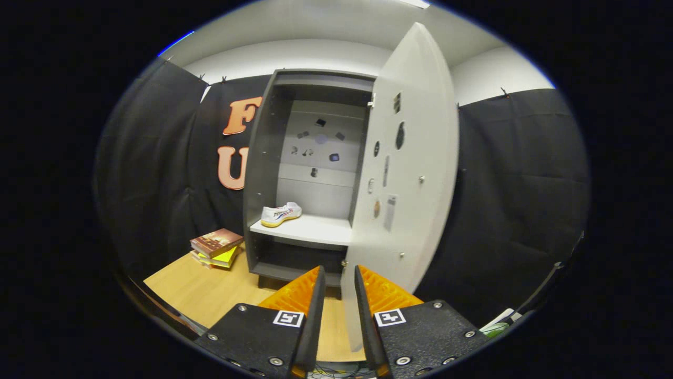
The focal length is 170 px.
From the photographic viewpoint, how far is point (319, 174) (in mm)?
681

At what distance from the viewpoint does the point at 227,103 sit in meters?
0.645

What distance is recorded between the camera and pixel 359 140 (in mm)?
664

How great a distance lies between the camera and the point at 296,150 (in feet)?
2.164

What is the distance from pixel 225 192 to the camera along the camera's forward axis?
75.8 cm

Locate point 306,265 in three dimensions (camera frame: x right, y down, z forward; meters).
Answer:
(-0.122, 0.279, 0.556)

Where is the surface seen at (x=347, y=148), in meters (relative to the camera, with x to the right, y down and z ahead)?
(0.026, -0.220, 0.670)

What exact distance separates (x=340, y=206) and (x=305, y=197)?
151 mm

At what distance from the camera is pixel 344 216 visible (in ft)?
2.371

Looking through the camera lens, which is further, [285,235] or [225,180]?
[225,180]

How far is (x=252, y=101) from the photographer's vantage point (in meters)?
0.665

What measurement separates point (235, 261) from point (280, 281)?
247 millimetres

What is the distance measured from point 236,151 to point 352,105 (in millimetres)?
599

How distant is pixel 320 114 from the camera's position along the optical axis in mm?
629

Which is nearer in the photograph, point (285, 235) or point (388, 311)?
point (388, 311)

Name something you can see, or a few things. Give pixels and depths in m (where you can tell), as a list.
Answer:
- wooden table [210,289]
- shoe cabinet [263,173]: 0.485 m

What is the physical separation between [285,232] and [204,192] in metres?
0.700

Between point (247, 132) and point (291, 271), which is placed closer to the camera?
point (291, 271)
